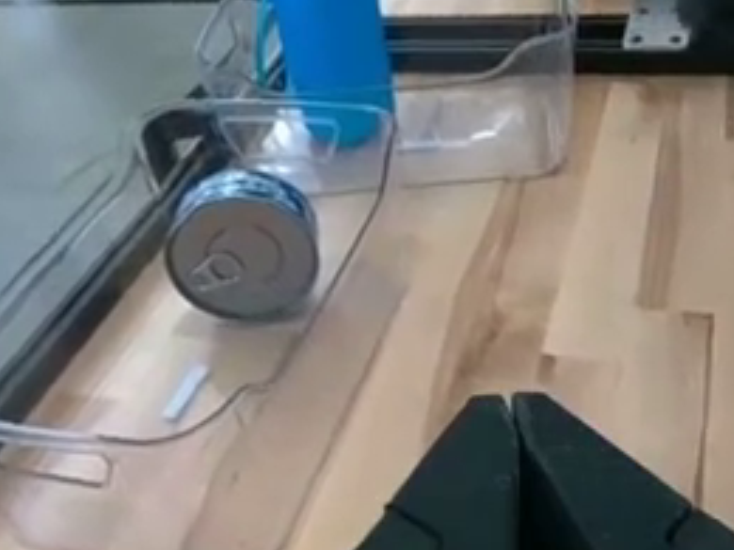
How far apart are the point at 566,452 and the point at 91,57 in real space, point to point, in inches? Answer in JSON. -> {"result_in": 128.5}
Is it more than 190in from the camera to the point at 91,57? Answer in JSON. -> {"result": false}
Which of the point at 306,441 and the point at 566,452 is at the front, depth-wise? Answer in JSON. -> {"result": "point at 566,452"}
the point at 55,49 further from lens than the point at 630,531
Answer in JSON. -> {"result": true}
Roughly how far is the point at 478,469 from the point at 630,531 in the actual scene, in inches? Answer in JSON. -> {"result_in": 0.6}
